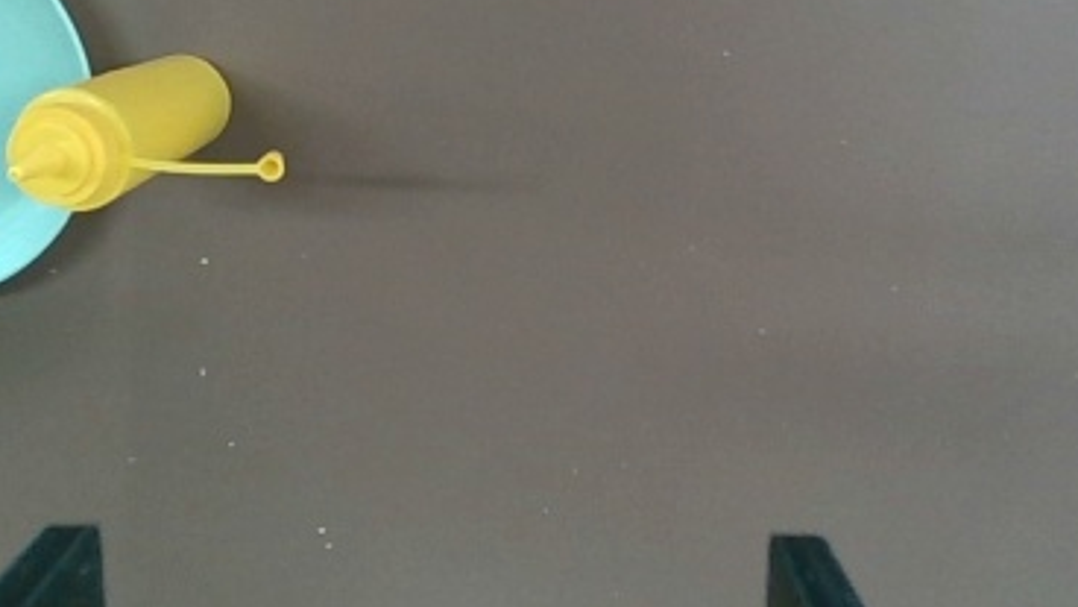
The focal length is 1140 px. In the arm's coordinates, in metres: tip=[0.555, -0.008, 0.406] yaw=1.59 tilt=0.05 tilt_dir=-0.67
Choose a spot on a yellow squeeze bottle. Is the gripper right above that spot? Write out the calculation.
Yellow squeeze bottle: pixel (86, 142)
Where the gripper would land: (518, 137)
Offset right in the image ≈ -0.157 m
Offset up in the image ≈ 0.022 m
Image right, in the arm's axes = (cos(yaw), sin(yaw)) = (cos(1.59), sin(1.59)) = (-0.019, 1.000)
Image up, in the arm's axes = (-sin(yaw), cos(yaw)) = (-1.000, -0.019)
Move = offset right × image right + offset up × image up = -0.157 × (-0.019, 1.000) + 0.022 × (-1.000, -0.019) = (-0.019, -0.157) m
Target = tip + move = (0.555, -0.008) + (-0.019, -0.157) = (0.536, -0.165) m
Length of the move = √((-0.019)² + (-0.157)²) = 0.158 m
Lined up (within 0.02 m)? 0.158 ≥ 0.02, so no
